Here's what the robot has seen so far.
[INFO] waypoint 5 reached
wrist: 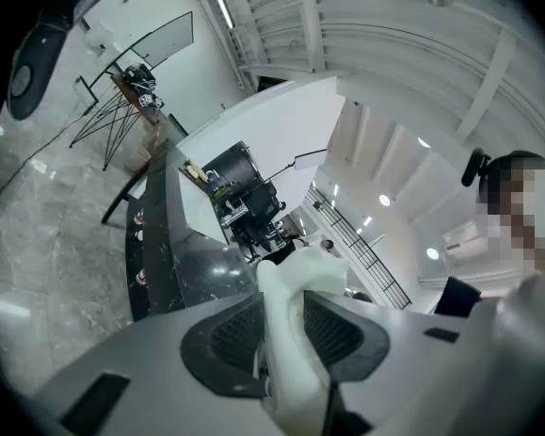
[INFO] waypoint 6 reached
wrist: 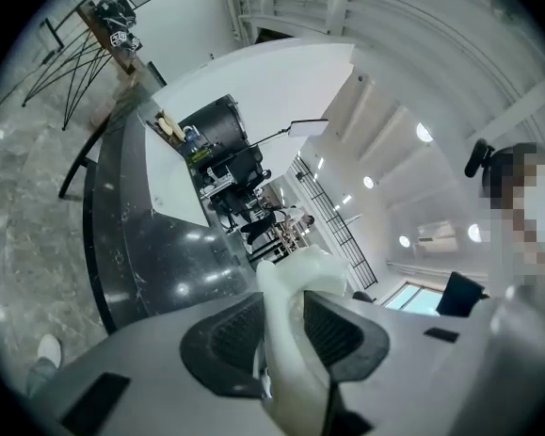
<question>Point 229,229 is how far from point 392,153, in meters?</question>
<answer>6.22</answer>
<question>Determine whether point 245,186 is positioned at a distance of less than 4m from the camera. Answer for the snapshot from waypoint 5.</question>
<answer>Yes.</answer>
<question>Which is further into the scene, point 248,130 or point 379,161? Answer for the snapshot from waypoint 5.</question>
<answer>point 379,161</answer>
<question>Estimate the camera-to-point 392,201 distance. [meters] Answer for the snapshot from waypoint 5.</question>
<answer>4.78</answer>
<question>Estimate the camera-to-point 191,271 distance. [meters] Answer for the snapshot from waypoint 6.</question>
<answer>0.32</answer>
